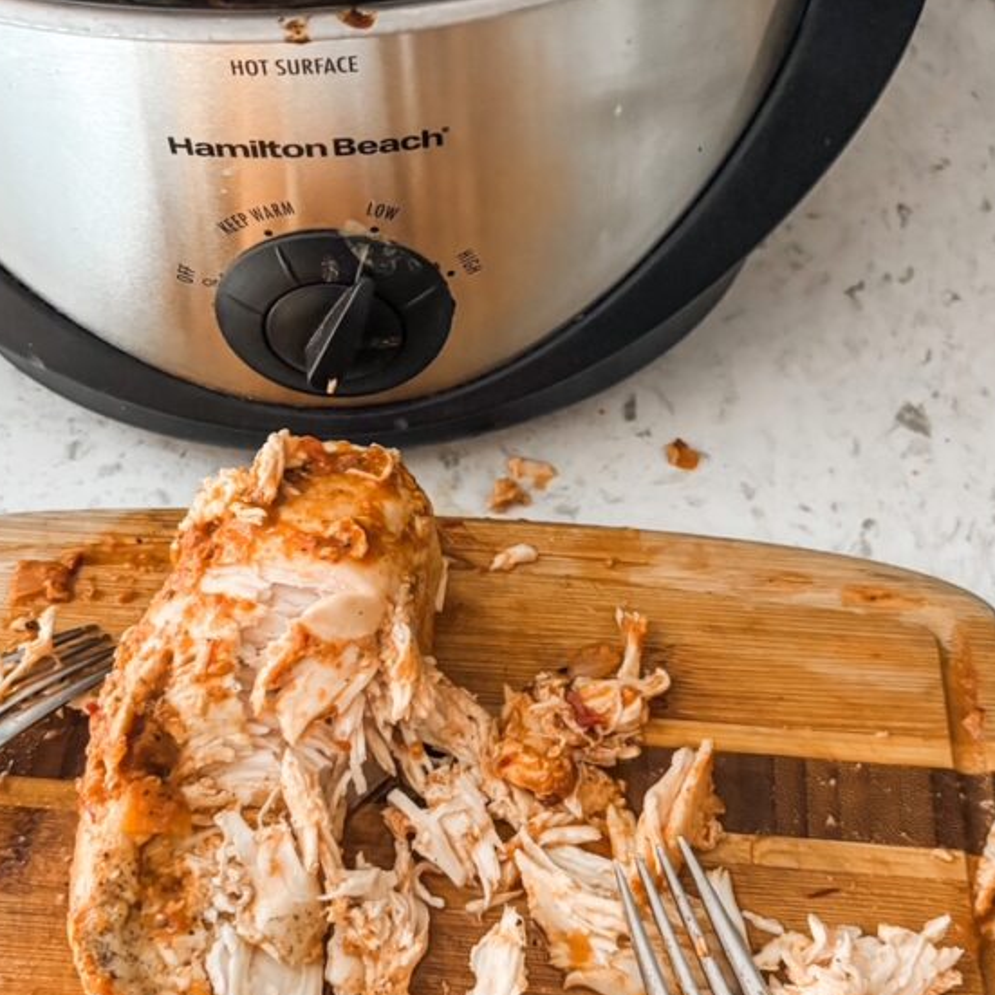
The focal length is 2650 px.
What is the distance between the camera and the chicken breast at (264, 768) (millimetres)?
Estimated at 591 mm.
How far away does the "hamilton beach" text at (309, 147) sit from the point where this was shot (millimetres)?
I'd estimate 576 mm.
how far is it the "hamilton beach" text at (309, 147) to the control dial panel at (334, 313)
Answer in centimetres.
Best guess: 4.6 cm.
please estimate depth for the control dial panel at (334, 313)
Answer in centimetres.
Close to 60.6 cm.
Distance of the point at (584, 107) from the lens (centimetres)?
Estimated at 58.6 cm.
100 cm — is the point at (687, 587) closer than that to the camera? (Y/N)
Y
